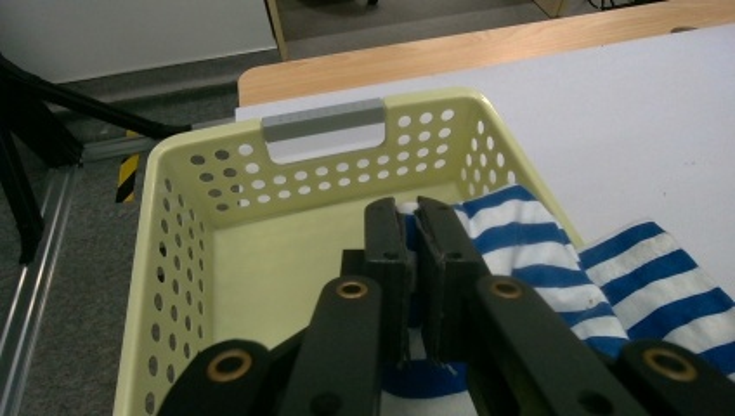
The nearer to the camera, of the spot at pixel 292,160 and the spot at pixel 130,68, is the spot at pixel 292,160.
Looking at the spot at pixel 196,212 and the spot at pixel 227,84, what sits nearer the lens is the spot at pixel 196,212.
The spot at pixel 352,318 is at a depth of 64 millimetres.
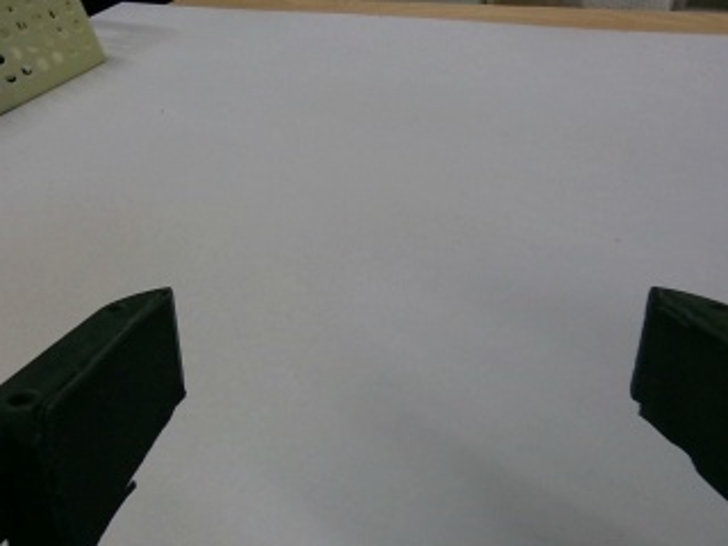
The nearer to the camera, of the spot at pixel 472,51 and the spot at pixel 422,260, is the spot at pixel 422,260.
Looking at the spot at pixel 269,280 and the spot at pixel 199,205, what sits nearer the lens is the spot at pixel 269,280.
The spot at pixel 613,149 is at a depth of 242 millimetres.
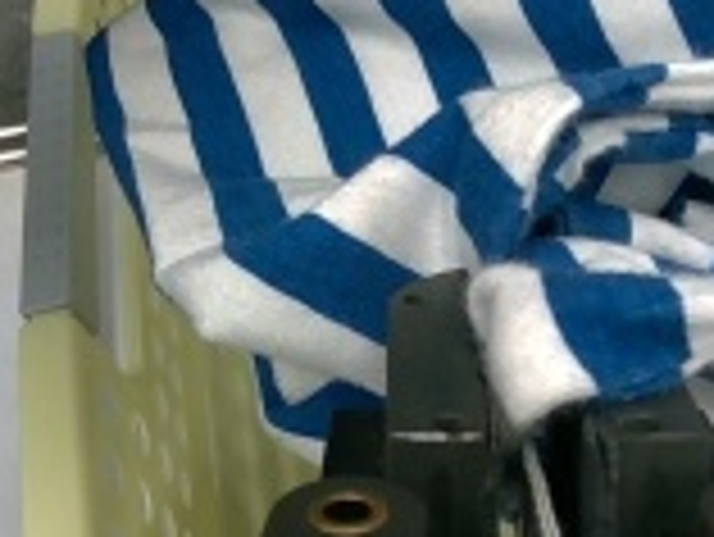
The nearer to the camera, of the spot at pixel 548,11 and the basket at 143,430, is the spot at pixel 548,11.
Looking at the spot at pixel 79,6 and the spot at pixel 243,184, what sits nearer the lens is the spot at pixel 243,184.
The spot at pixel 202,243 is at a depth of 136 millimetres.
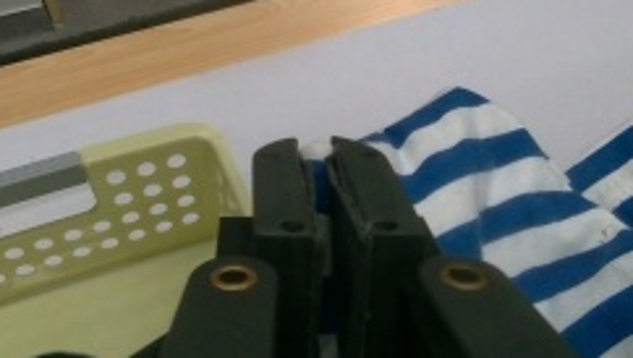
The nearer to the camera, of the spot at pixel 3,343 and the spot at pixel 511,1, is the spot at pixel 3,343.
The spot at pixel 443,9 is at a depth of 469 millimetres.
